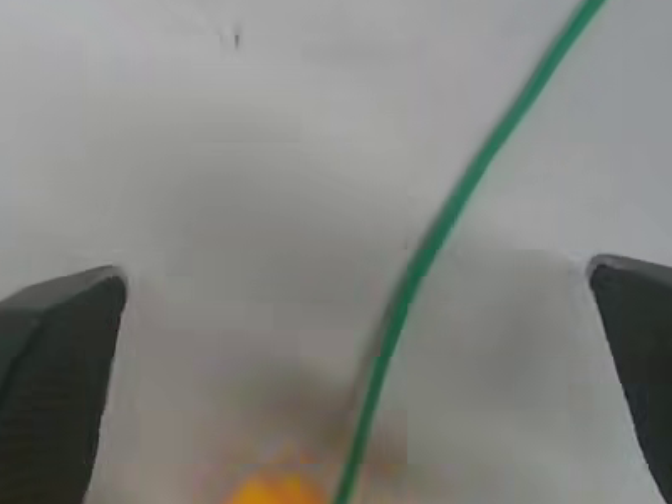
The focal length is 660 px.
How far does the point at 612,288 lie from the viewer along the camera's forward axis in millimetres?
95

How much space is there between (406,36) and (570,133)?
0.032 meters

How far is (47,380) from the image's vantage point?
7.0cm

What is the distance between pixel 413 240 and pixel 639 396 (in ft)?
0.134

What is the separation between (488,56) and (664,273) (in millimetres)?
46

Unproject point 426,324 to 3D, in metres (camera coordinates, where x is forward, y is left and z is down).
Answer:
(0.111, -0.015, 0.012)

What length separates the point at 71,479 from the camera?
0.247 ft

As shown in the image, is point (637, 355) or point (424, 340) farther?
point (424, 340)

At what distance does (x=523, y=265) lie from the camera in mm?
110

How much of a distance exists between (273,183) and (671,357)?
65 millimetres

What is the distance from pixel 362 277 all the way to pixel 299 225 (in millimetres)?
14

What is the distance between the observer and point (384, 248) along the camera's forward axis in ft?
0.368

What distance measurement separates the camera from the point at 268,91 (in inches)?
4.46

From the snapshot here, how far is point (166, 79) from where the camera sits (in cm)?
11.4

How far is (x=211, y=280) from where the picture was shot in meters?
0.114

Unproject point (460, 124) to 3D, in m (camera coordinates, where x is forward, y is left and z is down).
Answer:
(0.111, -0.021, -0.022)

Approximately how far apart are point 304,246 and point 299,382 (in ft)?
0.075

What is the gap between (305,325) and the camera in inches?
4.45

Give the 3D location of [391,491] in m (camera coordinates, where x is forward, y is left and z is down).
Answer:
(0.110, -0.009, 0.039)
